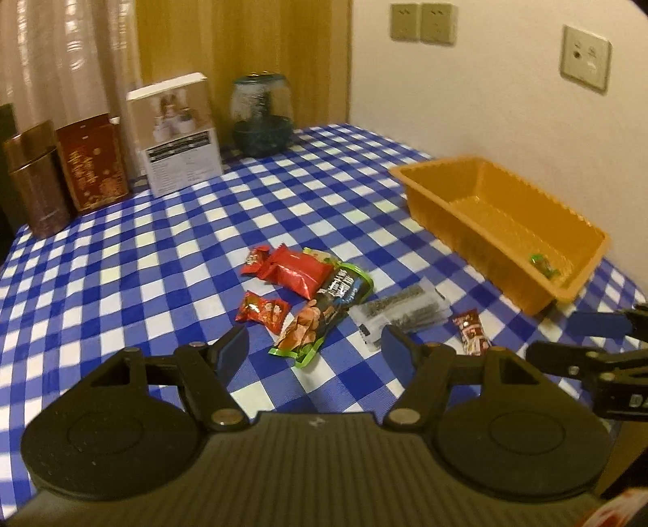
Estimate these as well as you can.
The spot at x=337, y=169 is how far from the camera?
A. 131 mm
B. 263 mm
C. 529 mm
C

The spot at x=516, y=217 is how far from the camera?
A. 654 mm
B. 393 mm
B

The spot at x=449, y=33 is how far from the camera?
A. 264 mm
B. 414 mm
B

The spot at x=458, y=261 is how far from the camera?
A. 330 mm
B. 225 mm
A

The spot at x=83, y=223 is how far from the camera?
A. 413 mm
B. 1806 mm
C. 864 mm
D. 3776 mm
A

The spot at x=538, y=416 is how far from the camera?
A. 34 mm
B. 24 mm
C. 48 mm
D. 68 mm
C

